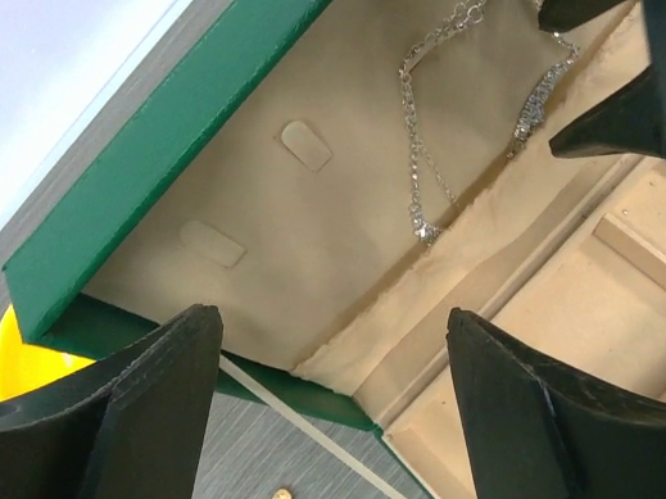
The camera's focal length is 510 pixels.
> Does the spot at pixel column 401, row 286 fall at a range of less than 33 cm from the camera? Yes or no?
Yes
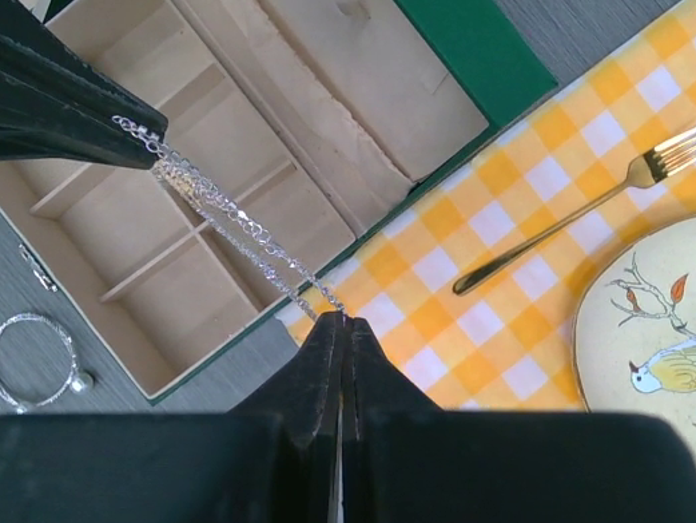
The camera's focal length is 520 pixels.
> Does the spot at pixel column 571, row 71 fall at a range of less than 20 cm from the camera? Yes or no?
No
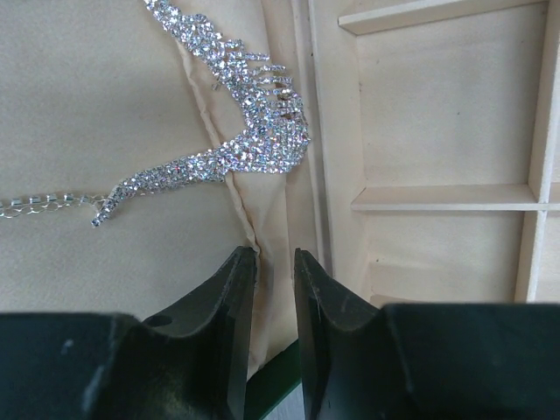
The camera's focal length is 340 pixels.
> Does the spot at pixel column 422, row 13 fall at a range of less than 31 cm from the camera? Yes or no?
Yes
